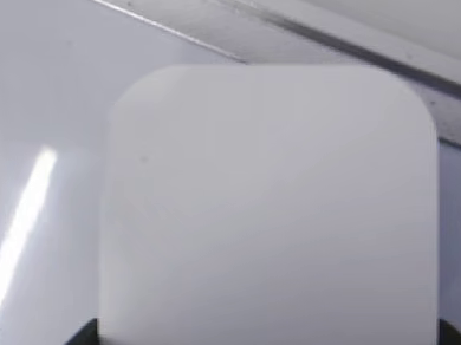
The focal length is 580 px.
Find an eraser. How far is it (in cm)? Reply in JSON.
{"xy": [271, 288], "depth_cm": 10.3}
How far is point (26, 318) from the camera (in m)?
0.160
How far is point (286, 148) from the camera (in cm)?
10.3
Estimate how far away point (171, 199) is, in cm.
10.4
